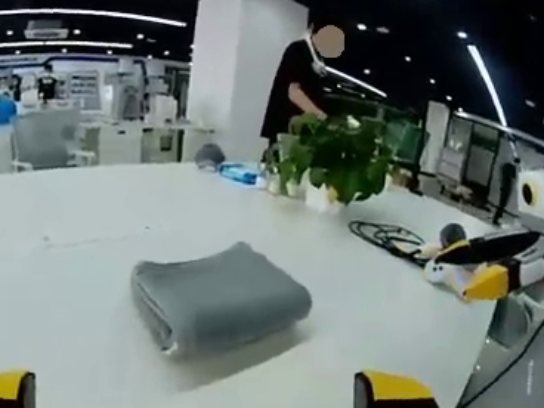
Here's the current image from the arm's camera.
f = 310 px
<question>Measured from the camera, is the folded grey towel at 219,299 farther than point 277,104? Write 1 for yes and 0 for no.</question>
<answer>0</answer>
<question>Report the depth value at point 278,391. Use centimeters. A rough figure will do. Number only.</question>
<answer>28</answer>
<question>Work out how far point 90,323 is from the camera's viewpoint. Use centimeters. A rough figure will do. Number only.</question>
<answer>30</answer>
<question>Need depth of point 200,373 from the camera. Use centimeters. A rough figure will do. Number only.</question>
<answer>28</answer>
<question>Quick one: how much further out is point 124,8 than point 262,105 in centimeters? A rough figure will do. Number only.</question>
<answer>57</answer>
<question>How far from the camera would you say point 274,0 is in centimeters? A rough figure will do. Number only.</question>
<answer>333</answer>
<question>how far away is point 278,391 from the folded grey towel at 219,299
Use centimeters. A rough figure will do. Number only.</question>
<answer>12</answer>
